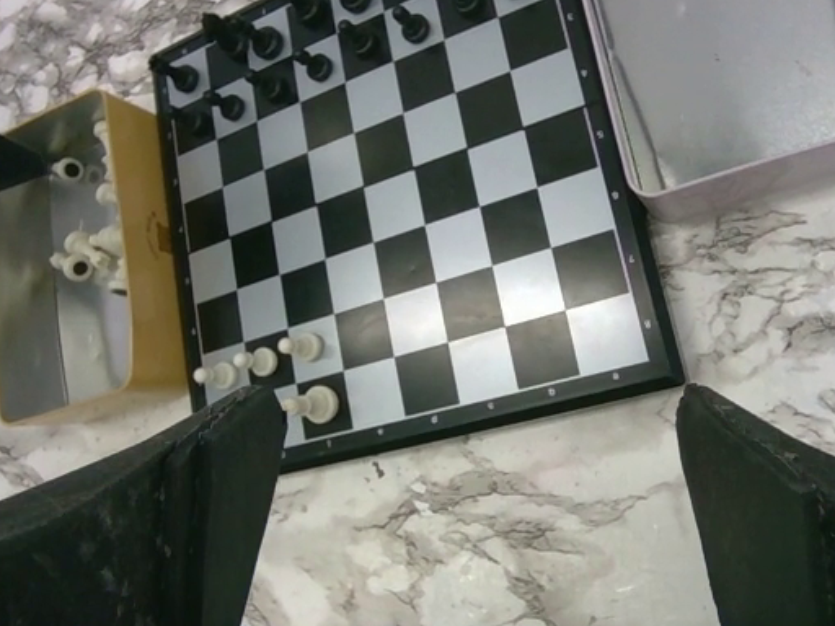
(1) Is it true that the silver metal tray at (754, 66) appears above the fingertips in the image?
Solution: Yes.
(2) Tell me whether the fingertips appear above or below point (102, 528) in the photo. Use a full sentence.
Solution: In the photo, the fingertips are above point (102, 528).
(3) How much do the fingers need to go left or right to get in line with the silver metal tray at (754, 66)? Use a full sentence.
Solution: The TCP must translate sideways to align with the silver metal tray at (754, 66), by 12 cm to the right.
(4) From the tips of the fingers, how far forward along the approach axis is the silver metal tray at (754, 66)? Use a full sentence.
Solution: The silver metal tray at (754, 66) lies ahead of the gripper tips, along the gripper axis, by 22 cm.
